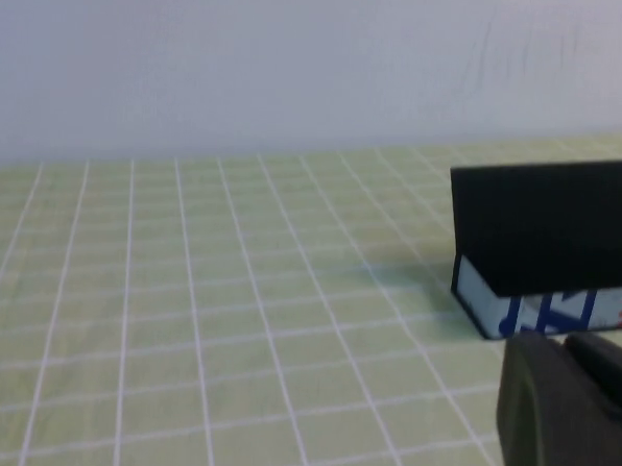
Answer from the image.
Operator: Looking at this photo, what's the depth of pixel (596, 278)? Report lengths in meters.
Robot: Roughly 0.472 m from the viewpoint.
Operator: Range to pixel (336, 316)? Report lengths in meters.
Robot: Estimated at 0.441 m.
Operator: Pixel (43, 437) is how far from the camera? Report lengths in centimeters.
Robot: Depth: 33.5 cm.
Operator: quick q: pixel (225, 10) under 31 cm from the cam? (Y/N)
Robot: N
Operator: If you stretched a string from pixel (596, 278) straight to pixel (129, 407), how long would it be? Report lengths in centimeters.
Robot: Best guess: 34.1 cm.
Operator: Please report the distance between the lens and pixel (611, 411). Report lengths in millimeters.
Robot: Estimated at 83 mm.
